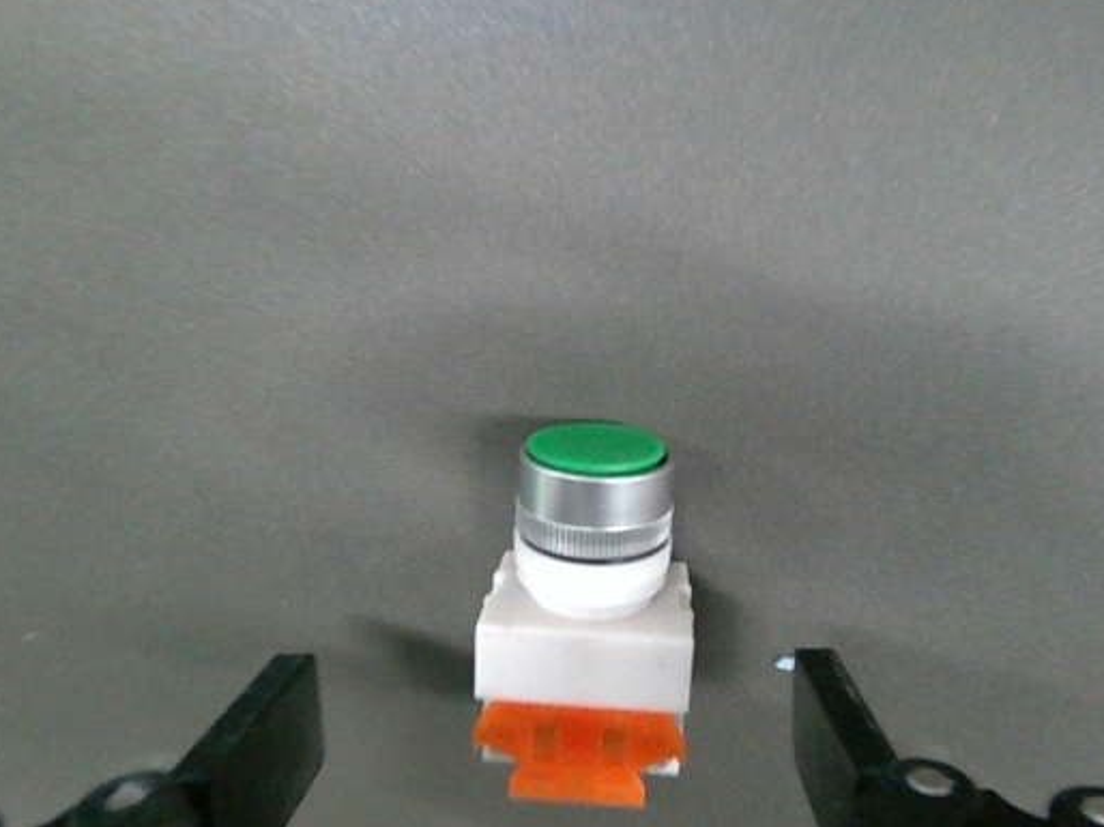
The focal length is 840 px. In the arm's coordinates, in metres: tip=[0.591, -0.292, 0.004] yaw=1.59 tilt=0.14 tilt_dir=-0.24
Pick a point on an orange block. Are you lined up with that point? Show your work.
Orange block: at (578, 755)
Going straight down, the gripper lands at: (560, 708)
Error right in the picture ~ 0.005 m
Error up in the picture ~ 0.005 m, after correcting for the viewing angle (in raw pixels, the point is below the landing spot)
Picture right, in the arm's axes = (cos(yaw), sin(yaw)) = (cos(1.59), sin(1.59)) = (-0.019, 1.000)
Picture up, in the arm's axes = (-sin(yaw), cos(yaw)) = (-1.000, -0.019)
Move = error right * picture right + error up * picture up = 0.005 * (-0.019, 1.000) + 0.005 * (-1.000, -0.019) = (-0.005, 0.005) m
Goal = tip + move = (0.591, -0.292) + (-0.005, 0.005) = (0.586, -0.287) m
Distance to move = sqrt((-0.005)**2 + 0.005**2) = 0.007 m
Lined up (within 0.02 m)? 0.007 < 0.02, so yes
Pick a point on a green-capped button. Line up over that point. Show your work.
Green-capped button: at (593, 447)
Going straight down, the gripper lands at: (560, 708)
Error right in the picture ~ 0.008 m
Error up in the picture ~ 0.057 m
Picture right, in the arm's axes = (cos(yaw), sin(yaw)) = (cos(1.59), sin(1.59)) = (-0.019, 1.000)
Picture up, in the arm's axes = (-sin(yaw), cos(yaw)) = (-1.000, -0.019)
Move = error right * picture right + error up * picture up = 0.008 * (-0.019, 1.000) + 0.057 * (-1.000, -0.019) = (-0.057, 0.007) m
Goal = tip + move = (0.591, -0.292) + (-0.057, 0.007) = (0.534, -0.285) m
Distance to move = sqrt((-0.057)**2 + 0.007**2) = 0.057 m
Lined up before moving (within 0.02 m)? 0.057 >= 0.02, so no
